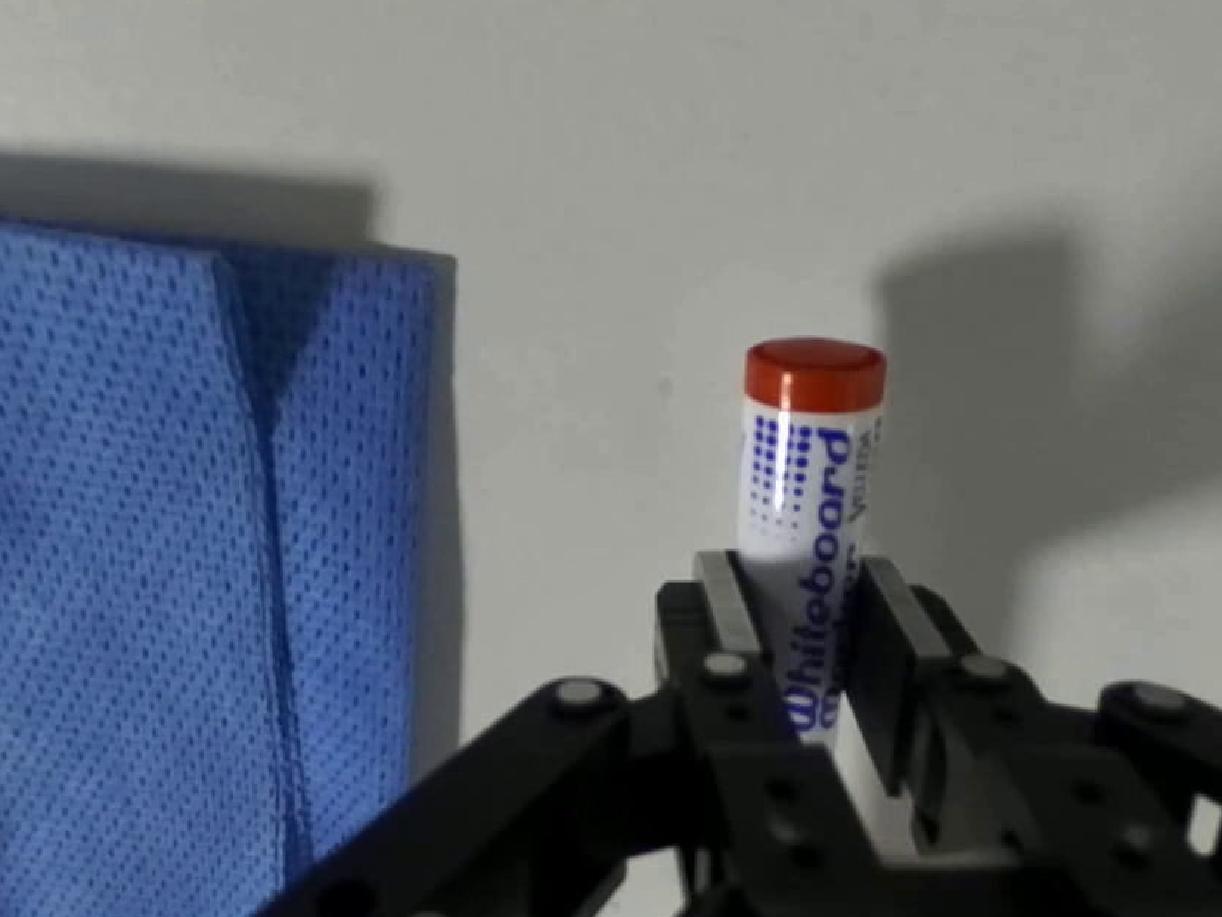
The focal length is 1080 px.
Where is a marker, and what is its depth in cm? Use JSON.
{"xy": [818, 377], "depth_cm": 14.4}
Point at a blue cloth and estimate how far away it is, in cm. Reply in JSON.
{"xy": [56, 436], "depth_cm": 18.7}
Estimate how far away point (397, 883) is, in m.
0.091
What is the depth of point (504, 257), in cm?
17.7
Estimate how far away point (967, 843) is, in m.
0.114
